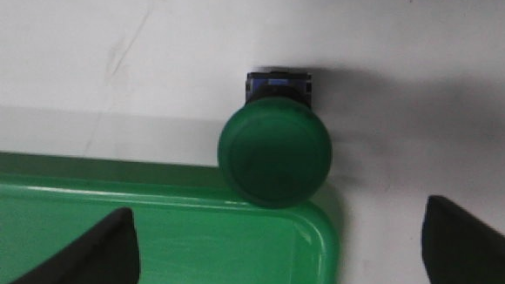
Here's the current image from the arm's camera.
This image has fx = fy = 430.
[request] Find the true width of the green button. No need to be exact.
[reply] roughly 38 millimetres
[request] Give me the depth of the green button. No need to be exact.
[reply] roughly 144 millimetres
